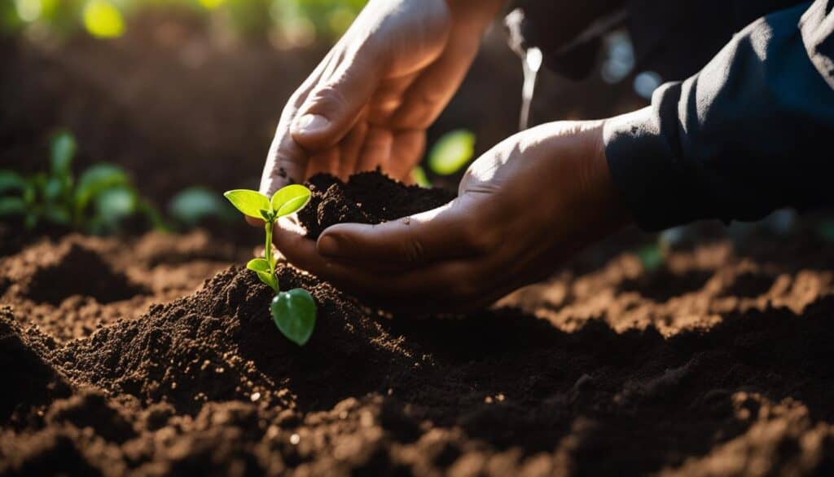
Seen from the camera, the young sprout lies at a depth of 495 millimeters.
In this photo, of the spot at pixel column 6, row 278 and the pair of small leaves at column 268, row 205, the more distant one is the spot at pixel column 6, row 278.
The image puts the ribbed cuff at a depth of 529 millimeters.
The camera's distance to the clump of soil at column 366, row 201 comes out to 576 millimeters.
As far as I can tell, the spot at pixel column 716, row 404 is 467 millimeters from the camera.
The estimated depth of the spot at pixel column 296, row 224 from the camera is 578 millimeters.
From the lens, the spot at pixel column 388, row 2 is about 655 millimeters away.
